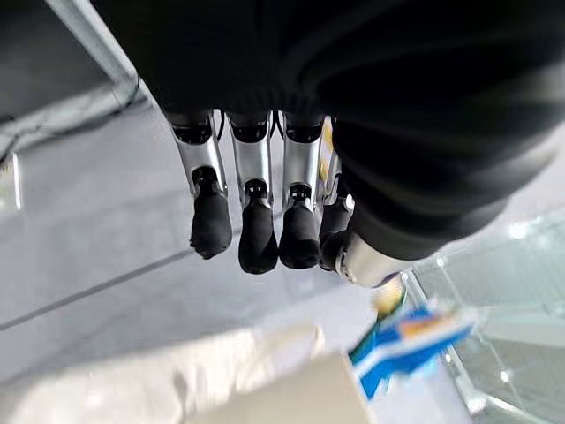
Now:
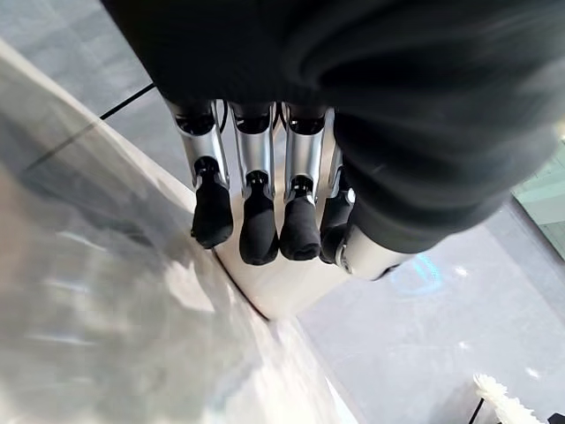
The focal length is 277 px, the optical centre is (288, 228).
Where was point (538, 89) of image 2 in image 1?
on the gripper
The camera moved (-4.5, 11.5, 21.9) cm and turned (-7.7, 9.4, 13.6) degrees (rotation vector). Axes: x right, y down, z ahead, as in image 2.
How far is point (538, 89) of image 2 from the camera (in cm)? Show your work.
Same point in image 1: it moves with the camera, so can't triangulate
Depth ≈ 4.0 cm
